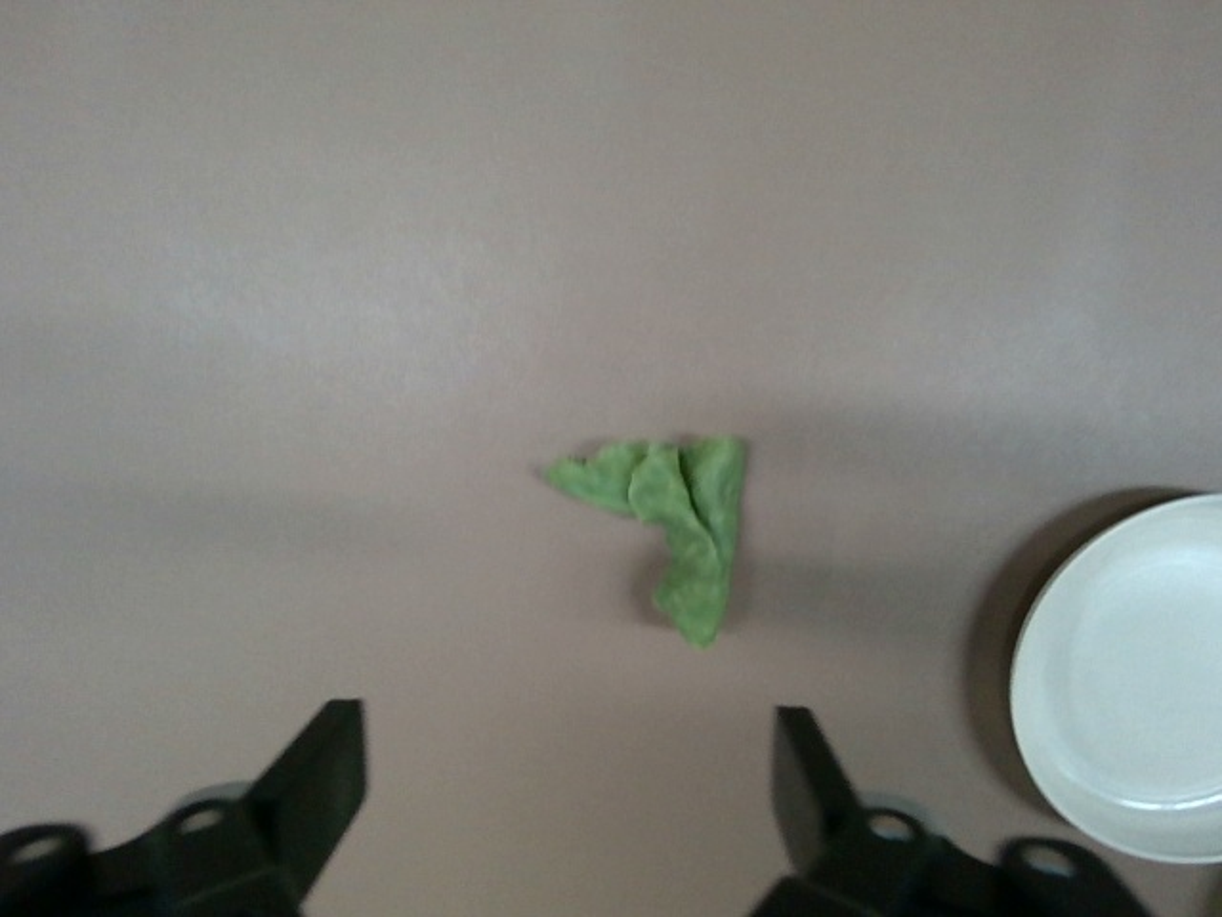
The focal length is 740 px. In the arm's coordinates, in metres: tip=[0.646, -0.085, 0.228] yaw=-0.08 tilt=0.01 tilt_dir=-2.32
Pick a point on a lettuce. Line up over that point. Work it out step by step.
Lettuce: at (669, 520)
Where the gripper would land: (601, 541)
Error right in the picture: about 0.036 m
Error up in the picture: about 0.013 m
Picture right, in the arm's axes = (cos(yaw), sin(yaw)) = (cos(-0.08), sin(-0.08)) = (0.997, -0.080)
Picture up, in the arm's axes = (-sin(yaw), cos(yaw)) = (0.080, 0.997)
Move = error right * picture right + error up * picture up = 0.036 * (0.997, -0.080) + 0.013 * (0.080, 0.997) = (0.037, 0.010) m
New position = tip + move = (0.646, -0.085) + (0.037, 0.010) = (0.683, -0.075) m
Distance to move = sqrt(0.037^2 + 0.010^2) = 0.038 m
Lined up before moving (within 0.02 m)? 0.038 >= 0.02, so no
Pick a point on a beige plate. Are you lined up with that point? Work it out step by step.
Beige plate: at (1127, 679)
Where the gripper would land: (601, 541)
Error right in the picture: about 0.282 m
Error up in the picture: about -0.079 m
Picture right, in the arm's axes = (cos(yaw), sin(yaw)) = (cos(-0.08), sin(-0.08)) = (0.997, -0.080)
Picture up, in the arm's axes = (-sin(yaw), cos(yaw)) = (0.080, 0.997)
Move = error right * picture right + error up * picture up = 0.282 * (0.997, -0.080) + (-0.079) * (0.080, 0.997) = (0.275, -0.101) m
New position = tip + move = (0.646, -0.085) + (0.275, -0.101) = (0.921, -0.186) m
Distance to move = sqrt(0.275^2 + (-0.101)^2) = 0.293 m
Lined up (within 0.02 m)? 0.293 >= 0.02, so no
